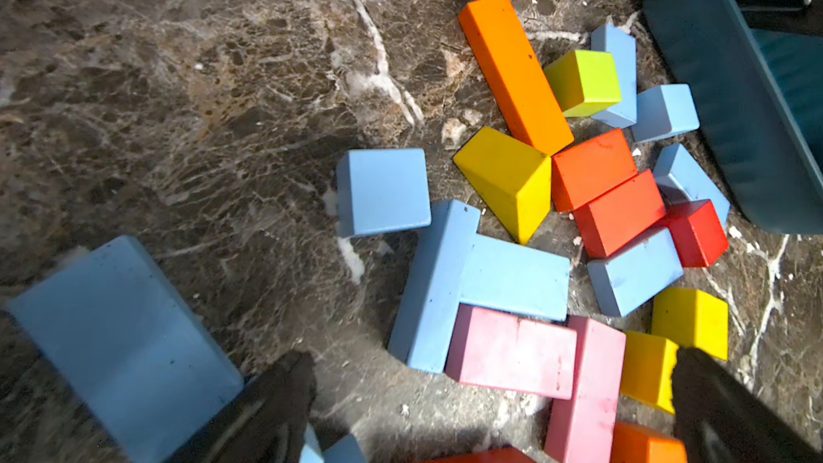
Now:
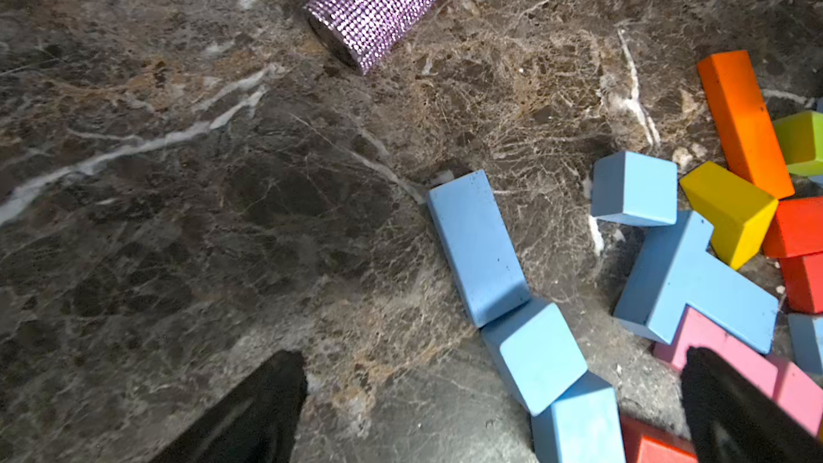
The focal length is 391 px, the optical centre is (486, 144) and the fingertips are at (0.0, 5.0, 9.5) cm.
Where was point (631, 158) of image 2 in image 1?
[359, 160]
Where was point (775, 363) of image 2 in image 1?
[573, 327]
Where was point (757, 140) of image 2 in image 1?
[528, 92]
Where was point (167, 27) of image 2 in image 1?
out of view
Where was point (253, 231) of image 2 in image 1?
out of view
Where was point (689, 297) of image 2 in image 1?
[468, 295]
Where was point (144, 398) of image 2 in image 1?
out of view
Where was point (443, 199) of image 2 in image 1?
[38, 307]
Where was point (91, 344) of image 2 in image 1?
out of view
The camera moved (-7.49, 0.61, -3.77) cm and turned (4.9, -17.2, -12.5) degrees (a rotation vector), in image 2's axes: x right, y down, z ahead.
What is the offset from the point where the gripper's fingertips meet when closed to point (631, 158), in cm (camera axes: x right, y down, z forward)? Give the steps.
Match in image 1: (359, 160)
Lens distortion: small
Corrected for the turn = (359, 160) rotated by (-4.9, 17.2, 12.5) degrees = (475, 178)
Parallax in x = 475 − 631 = -156 px
Pixels from centre = 475 − 486 = -11 px
Depth = (focal length × move right − pixels from centre × move ahead) / parallax = (391 × (-7.49) − (-11) × (-3.77)) / (-156) = (-2928.59 − 41.47) / (-156) = -2970.06 / (-156) = 19.0 cm
Right of the camera = (x − centre x) × depth / focal length = (631 − 486) × 19.0 / 391 = 7.0 cm
Down from the camera = (y − centre y) × depth / focal length = (158 − 144) × 19.0 / 391 = 0.7 cm
Offset = (right, down, depth) − fingertips = (7.0, 0.7, 19.0) − (0.0, 5.0, 9.5) = (7.0, -4.3, 9.5) cm
Would the fingertips close on that exact spot? no
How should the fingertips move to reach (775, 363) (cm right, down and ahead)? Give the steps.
Match in image 1: (573, 327)
Lens distortion: small
Corrected for the turn = (573, 327) rotated by (-4.9, 17.2, 12.5) degrees = (661, 424)
Parallax in x = 661 − 775 = -114 px
Pixels from centre = 661 − 486 = 175 px
Depth = (focal length × move right − pixels from centre × move ahead) / parallax = (391 × (-7.49) − 175 × (-3.77)) / (-114) = (-2928.59 − (-659.75)) / (-114) = -2268.84 / (-114) = 19.9 cm
Right of the camera ≈ 14.8 cm
Down from the camera ≈ 10.5 cm
Offset = (right, down, depth) − fingertips = (14.8, 10.5, 19.9) − (0.0, 5.0, 9.5) = (14.8, 5.5, 10.4) cm
Would the fingertips close on that exact spot? no
